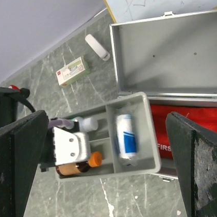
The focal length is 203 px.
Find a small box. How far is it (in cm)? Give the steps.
Location: (71, 70)
Edges: (57, 80), (87, 63)
Apparent size = sqrt((87 - 57)**2 + (80 - 63)**2) = 34 px
True size ~ 11.8 cm
Distance = focal length * true size / apparent size = 203 * 11.8 / 34 = 70.5 cm
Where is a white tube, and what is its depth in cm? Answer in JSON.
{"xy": [97, 47], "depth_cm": 64.2}
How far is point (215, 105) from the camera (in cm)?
42.9
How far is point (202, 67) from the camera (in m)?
0.412
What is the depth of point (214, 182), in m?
0.083
